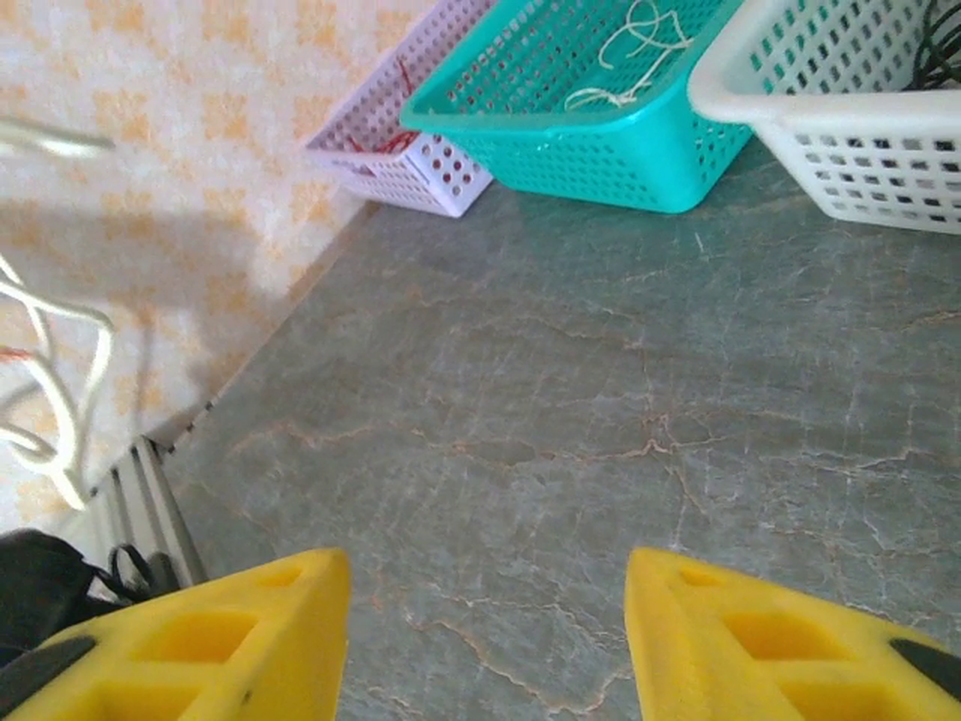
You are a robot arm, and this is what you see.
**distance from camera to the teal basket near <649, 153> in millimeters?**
315

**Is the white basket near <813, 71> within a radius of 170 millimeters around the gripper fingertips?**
no

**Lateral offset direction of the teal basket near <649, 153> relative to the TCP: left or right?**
right

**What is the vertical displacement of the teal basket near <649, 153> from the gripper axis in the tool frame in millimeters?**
up by 32

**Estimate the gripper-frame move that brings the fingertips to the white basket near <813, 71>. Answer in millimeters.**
right by 167, up by 73 and forward by 264

